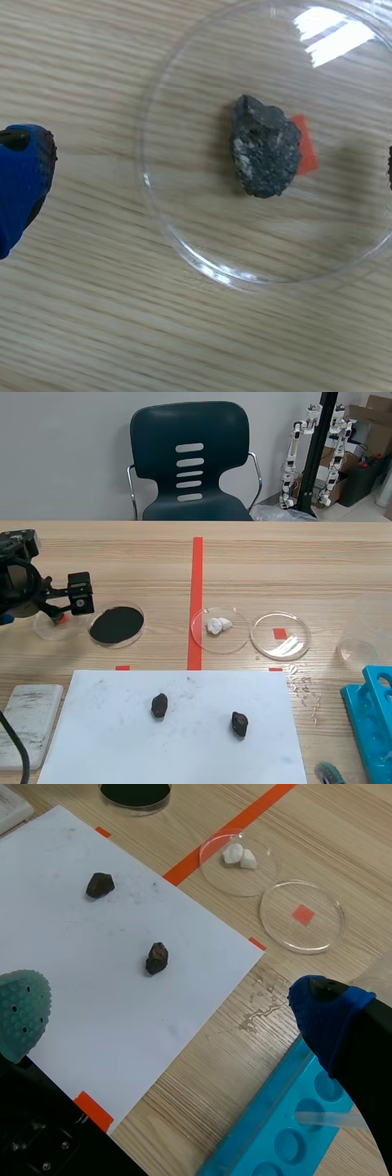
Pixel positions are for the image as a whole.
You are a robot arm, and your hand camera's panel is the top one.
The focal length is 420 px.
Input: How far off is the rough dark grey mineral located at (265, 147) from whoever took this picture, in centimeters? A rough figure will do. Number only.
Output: 12
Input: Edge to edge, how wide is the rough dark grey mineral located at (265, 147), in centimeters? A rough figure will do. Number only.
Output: 2
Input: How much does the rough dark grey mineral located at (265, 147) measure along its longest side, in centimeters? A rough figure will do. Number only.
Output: 3
